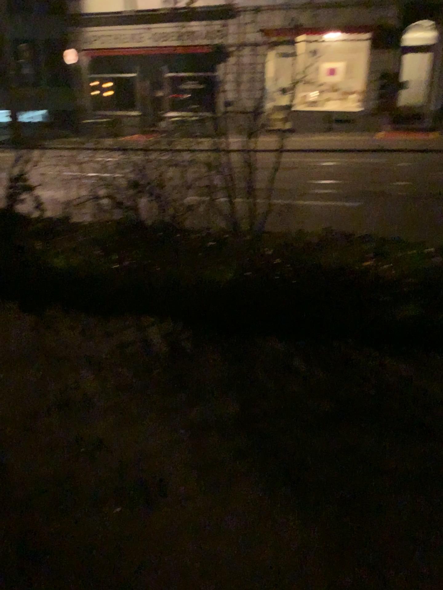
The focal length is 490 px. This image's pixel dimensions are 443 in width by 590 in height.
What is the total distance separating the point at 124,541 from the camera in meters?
1.77

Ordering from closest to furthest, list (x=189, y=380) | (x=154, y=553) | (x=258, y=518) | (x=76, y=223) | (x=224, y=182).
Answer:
(x=154, y=553) < (x=258, y=518) < (x=189, y=380) < (x=224, y=182) < (x=76, y=223)

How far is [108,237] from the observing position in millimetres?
4562

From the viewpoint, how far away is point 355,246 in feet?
13.2

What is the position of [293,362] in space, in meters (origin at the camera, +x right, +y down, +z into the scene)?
(0.44, 0.45, 2.98)

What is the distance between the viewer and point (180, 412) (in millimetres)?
2531

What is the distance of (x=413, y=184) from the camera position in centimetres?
357

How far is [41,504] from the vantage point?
1960mm

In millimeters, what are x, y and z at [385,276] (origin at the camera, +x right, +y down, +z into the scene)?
(1235, -90, 3660)

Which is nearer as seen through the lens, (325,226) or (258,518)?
(258,518)

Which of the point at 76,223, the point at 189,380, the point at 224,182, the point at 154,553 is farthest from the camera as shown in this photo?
the point at 76,223

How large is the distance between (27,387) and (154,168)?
6.87ft

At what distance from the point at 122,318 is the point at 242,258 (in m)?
1.14

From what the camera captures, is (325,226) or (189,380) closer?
(189,380)

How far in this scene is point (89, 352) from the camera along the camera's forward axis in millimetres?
3186

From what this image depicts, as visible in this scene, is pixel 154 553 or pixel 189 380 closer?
pixel 154 553

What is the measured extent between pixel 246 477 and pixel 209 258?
7.67 feet

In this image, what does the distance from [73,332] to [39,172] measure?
60.8 inches

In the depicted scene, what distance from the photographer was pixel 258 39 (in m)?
3.65

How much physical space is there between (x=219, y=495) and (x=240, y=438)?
1.26 ft

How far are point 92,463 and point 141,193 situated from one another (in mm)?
2451

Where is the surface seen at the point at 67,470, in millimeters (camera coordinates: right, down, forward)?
(-676, 800, 2148)

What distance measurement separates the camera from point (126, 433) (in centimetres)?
238
